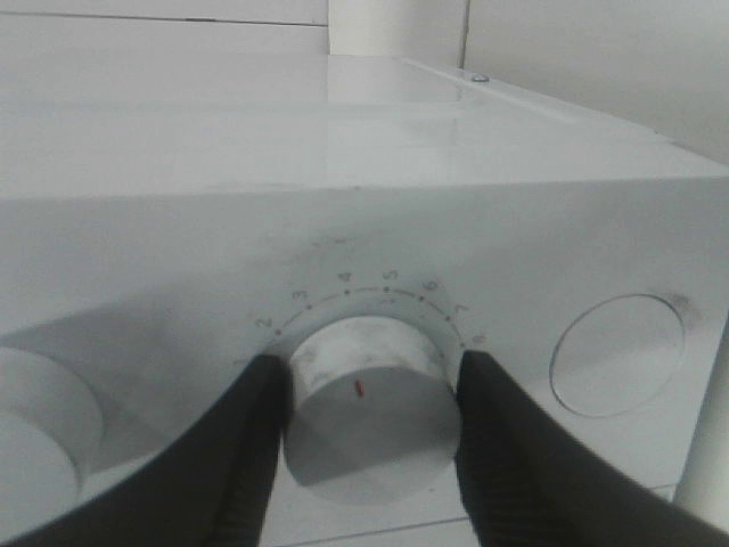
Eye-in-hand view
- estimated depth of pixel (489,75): 12.3 in
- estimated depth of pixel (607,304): 5.2 in
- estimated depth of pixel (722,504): 6.5 in
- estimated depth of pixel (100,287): 4.3 in
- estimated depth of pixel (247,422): 3.4 in
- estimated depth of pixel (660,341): 5.5 in
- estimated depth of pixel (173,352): 4.6 in
